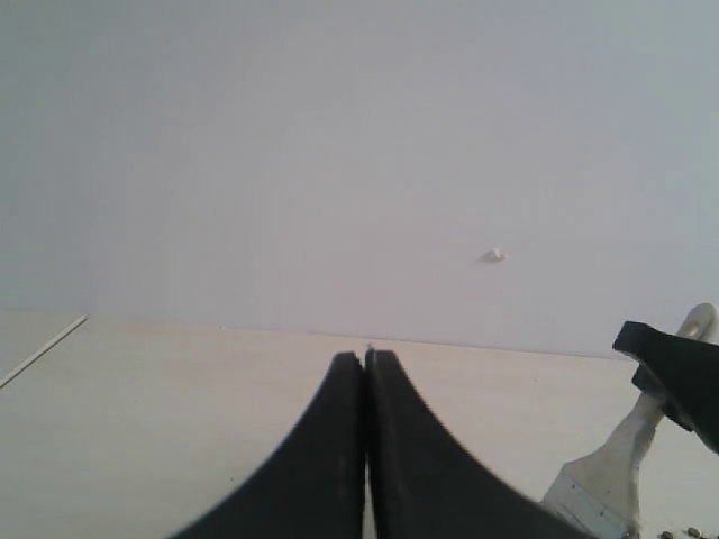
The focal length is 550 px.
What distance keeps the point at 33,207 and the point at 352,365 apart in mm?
686

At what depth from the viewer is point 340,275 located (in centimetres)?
68.1

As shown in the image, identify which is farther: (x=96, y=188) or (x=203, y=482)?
(x=96, y=188)

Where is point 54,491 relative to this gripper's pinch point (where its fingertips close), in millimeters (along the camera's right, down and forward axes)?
(-236, 159, 313)

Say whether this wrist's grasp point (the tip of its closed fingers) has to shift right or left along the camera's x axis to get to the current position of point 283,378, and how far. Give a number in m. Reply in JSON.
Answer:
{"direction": "left", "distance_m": 0.083}

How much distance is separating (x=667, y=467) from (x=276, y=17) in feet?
1.88

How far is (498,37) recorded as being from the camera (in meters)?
0.57

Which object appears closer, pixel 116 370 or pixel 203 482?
pixel 203 482

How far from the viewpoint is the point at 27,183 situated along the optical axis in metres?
0.66

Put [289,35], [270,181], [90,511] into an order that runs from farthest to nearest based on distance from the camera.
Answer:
[270,181] → [289,35] → [90,511]

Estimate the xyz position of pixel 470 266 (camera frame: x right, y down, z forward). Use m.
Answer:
(0.136, 0.027, 0.667)

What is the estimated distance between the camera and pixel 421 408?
0.09 metres

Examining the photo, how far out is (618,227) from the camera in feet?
2.09

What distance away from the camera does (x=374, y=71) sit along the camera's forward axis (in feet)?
1.93

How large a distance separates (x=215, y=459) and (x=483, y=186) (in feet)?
1.30

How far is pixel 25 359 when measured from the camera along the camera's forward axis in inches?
24.42

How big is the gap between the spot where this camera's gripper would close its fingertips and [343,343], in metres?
0.59

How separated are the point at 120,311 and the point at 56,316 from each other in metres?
0.09

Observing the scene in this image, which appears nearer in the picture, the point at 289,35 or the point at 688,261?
the point at 289,35

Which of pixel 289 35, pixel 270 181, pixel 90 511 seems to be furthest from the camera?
pixel 270 181

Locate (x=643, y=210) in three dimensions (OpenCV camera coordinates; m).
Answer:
(0.322, -0.038, 0.629)

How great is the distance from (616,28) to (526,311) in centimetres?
32.8

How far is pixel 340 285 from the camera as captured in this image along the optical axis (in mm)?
687

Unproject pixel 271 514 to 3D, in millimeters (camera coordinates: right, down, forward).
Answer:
(-10, 31, 63)

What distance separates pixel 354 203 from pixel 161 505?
361 millimetres

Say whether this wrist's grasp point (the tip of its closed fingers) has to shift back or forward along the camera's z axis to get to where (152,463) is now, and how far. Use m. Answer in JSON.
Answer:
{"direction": "forward", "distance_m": 0.352}

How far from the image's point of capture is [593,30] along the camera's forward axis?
1.844 feet
